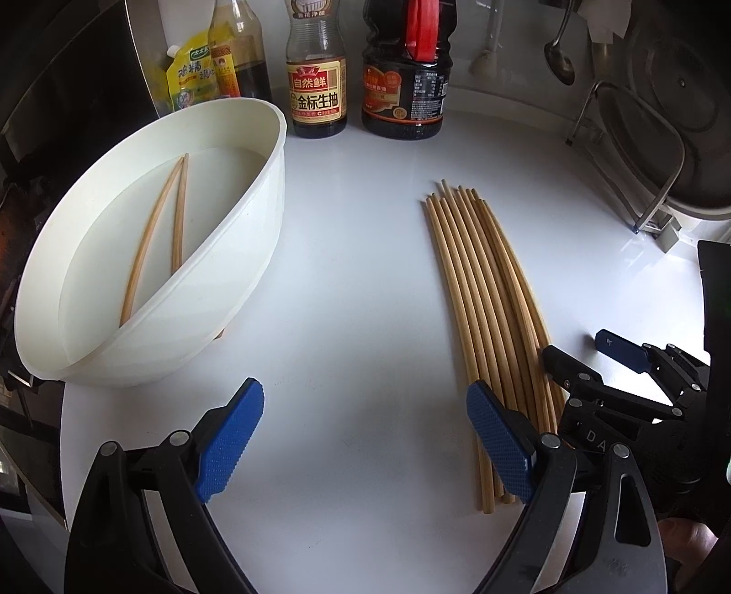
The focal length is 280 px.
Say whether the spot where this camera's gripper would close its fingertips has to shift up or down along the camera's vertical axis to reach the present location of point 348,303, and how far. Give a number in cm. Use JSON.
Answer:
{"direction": "up", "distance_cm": 3.6}

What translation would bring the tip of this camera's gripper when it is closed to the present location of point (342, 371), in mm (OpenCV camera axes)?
(-13, 4, 31)

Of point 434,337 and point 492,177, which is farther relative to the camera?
point 492,177

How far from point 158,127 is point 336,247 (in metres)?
0.263

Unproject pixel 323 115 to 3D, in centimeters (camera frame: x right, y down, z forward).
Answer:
(-4.6, -21.0, 25.6)

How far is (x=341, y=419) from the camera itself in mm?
148

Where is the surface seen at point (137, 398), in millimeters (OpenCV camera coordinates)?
(-164, 67, 143)

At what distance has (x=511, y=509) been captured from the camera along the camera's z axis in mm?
118

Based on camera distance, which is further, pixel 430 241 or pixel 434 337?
pixel 430 241

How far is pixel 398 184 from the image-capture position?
24.1cm

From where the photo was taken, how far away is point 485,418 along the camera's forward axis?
93mm

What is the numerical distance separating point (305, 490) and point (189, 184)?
27.0 centimetres

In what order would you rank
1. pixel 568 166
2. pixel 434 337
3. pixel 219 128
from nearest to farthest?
1. pixel 434 337
2. pixel 219 128
3. pixel 568 166

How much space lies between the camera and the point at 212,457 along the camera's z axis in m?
0.065

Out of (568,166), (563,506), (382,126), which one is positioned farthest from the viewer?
(568,166)

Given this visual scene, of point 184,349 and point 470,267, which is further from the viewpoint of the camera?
point 470,267

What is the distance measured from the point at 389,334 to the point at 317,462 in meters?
0.088

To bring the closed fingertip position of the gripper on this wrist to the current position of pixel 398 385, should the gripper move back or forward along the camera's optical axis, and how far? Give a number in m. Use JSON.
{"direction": "forward", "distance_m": 0.027}

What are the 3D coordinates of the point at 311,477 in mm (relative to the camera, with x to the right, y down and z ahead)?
(-30, 95, 131)

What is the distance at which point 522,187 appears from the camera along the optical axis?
254 millimetres

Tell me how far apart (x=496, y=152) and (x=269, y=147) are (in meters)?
0.266

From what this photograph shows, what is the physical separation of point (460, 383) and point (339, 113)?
0.979 feet

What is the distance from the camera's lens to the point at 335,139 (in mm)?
284

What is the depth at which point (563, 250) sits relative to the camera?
0.213 m

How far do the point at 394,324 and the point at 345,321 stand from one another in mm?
31

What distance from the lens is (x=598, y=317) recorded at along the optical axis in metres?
0.180

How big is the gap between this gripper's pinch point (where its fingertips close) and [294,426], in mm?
54
